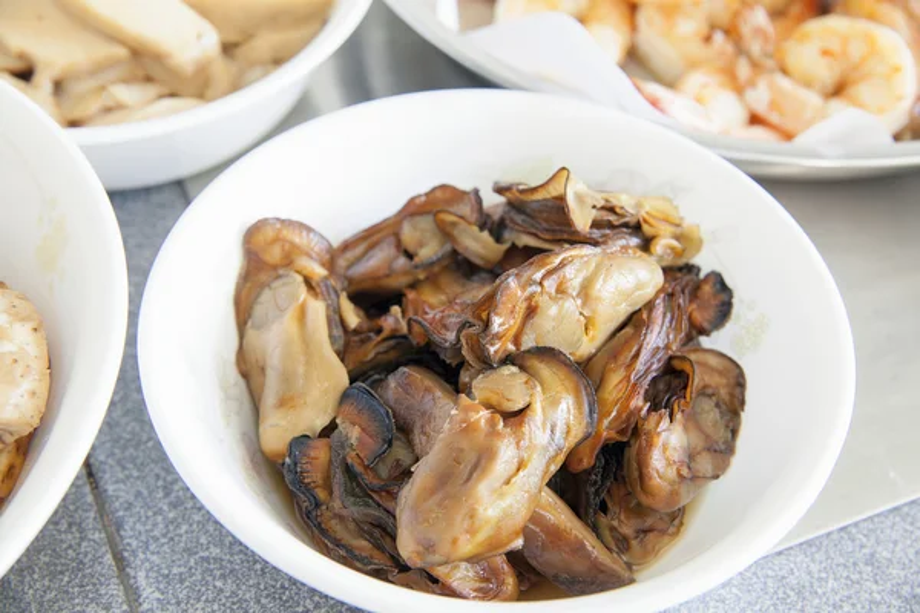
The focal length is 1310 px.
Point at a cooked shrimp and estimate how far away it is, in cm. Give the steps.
Position in the image: (853, 66)
Edges: (790, 37), (916, 95)
Size in pixels = sqrt((916 - 790)^2 + (95 - 37)^2) = 139 px
Real size ≈ 4.9 cm
Distance = focal length * real size / size in pixels = 1310 * 4.9 / 139 = 46.2 cm
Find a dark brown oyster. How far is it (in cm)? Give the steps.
Position in the image: (494, 463)
Edges: (411, 566), (574, 365)
Size in pixels = sqrt((574 - 411)^2 + (566 - 365)^2) = 259 px
Real size ≈ 5.4 cm
Distance = focal length * real size / size in pixels = 1310 * 5.4 / 259 = 27.3 cm
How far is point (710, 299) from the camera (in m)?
0.322
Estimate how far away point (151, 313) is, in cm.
29.9
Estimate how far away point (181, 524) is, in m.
0.335
